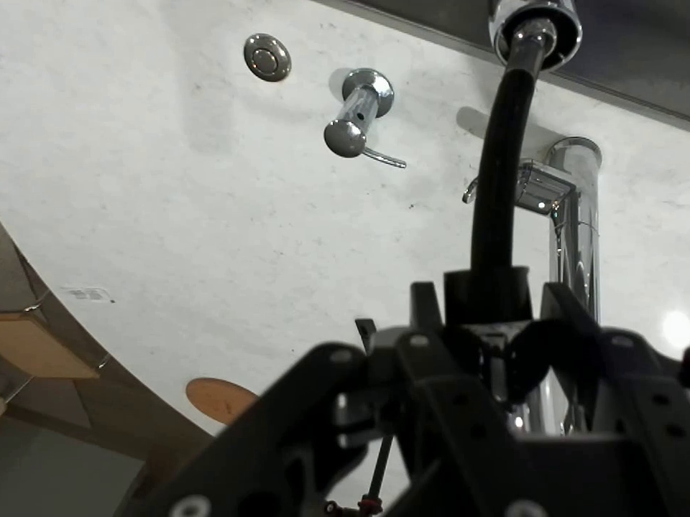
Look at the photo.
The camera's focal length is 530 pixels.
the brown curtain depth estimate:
No brown curtain visible
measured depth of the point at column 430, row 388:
4in
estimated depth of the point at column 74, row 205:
31in
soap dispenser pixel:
column 358, row 115
